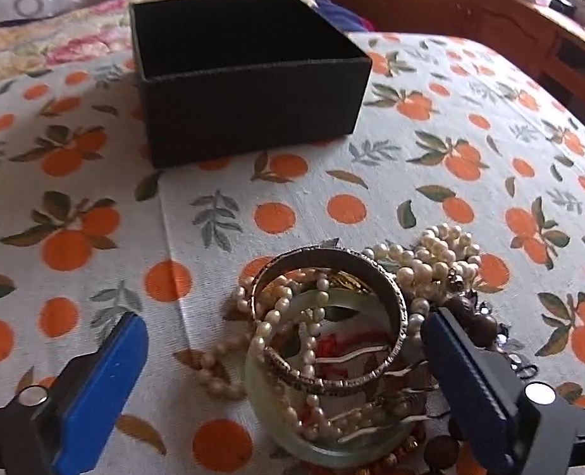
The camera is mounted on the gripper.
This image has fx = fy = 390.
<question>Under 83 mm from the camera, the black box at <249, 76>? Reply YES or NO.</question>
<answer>NO.</answer>
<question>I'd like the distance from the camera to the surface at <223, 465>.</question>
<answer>120 mm.</answer>
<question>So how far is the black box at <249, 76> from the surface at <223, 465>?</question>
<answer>170 mm.</answer>
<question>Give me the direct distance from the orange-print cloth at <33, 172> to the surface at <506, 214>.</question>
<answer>290 mm.</answer>
